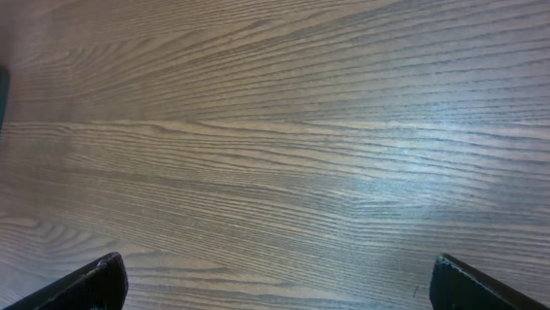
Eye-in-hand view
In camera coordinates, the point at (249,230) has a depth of 34.0 cm.
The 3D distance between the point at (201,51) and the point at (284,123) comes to 15.6 cm.
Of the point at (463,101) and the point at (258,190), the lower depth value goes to the point at (463,101).
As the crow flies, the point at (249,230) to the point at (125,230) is 19.0 cm.
